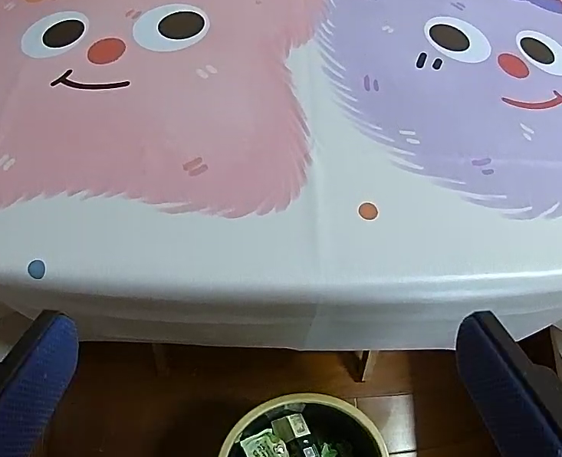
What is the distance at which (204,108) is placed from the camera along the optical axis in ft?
1.101

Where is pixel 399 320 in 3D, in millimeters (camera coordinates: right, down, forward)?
(81, 63, 314)

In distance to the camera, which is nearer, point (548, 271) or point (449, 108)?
point (548, 271)

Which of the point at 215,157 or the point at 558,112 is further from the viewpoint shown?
the point at 558,112

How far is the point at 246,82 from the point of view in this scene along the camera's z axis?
35.0 centimetres

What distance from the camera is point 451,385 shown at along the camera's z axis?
2.937ft

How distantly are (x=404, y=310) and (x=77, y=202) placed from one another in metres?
0.225

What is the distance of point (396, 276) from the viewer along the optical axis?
0.282 metres

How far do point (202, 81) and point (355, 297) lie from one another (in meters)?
0.198

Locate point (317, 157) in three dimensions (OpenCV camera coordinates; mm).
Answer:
(25, -48, 320)

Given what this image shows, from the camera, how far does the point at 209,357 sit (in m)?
0.895

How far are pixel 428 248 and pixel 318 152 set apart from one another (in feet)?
0.325

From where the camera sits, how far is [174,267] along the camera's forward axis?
0.277 meters

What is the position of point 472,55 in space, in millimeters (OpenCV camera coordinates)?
(176, -153, 385)

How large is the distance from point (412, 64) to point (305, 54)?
9.1 cm

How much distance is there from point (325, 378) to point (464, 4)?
2.313 feet

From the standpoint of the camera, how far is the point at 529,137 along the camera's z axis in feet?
1.121

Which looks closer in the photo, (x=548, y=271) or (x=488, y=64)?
(x=548, y=271)

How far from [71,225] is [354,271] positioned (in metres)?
0.180

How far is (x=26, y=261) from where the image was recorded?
27.1 cm

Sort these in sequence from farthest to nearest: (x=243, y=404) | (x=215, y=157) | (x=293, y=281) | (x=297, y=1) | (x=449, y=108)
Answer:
(x=243, y=404), (x=297, y=1), (x=449, y=108), (x=215, y=157), (x=293, y=281)

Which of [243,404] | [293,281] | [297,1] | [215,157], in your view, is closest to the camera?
[293,281]

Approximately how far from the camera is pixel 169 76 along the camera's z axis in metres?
0.350
